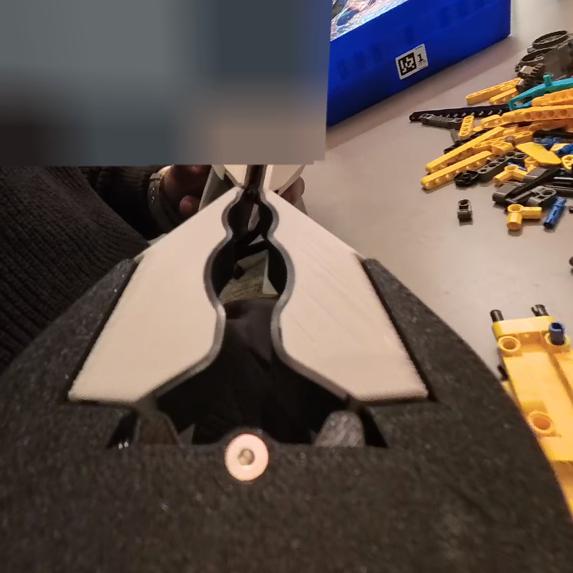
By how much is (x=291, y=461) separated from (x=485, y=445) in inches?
1.25

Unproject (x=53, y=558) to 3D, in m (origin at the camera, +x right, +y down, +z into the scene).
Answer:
(-0.028, 0.031, 0.047)

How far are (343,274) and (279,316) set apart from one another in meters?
0.022

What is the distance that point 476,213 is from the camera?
0.250 metres

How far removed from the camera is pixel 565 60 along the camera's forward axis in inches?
11.77

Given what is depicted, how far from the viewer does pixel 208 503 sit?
2.05 inches

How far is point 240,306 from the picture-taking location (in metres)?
0.255

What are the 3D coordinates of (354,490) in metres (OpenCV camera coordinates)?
(0.009, 0.026, 0.055)

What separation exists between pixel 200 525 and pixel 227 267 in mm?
65

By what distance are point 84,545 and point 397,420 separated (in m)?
0.048

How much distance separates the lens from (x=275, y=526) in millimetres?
51

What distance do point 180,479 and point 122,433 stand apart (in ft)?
0.050

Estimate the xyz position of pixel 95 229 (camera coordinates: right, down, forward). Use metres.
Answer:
(-0.128, -0.040, 0.229)

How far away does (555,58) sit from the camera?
1.001 ft

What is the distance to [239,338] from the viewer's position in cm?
23.3

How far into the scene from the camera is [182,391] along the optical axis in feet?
0.226

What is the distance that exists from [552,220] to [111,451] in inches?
9.57

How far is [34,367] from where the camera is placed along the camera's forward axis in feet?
0.225
